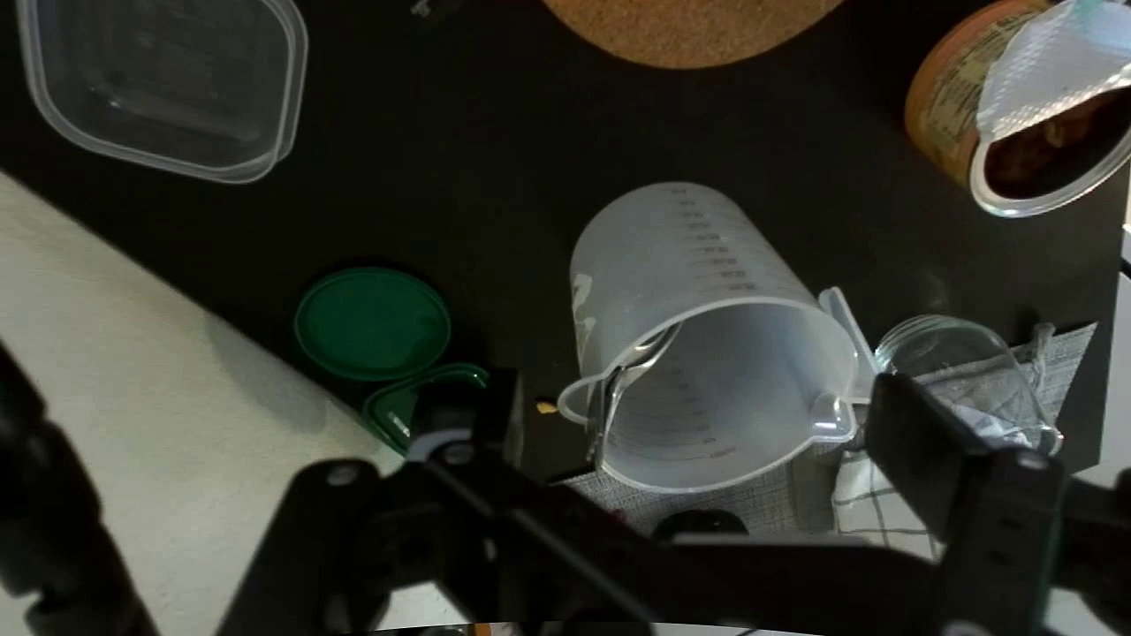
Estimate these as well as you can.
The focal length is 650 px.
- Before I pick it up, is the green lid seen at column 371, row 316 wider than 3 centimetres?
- Yes.
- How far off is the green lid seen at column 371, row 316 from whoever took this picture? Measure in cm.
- Approx. 37.1 centimetres.
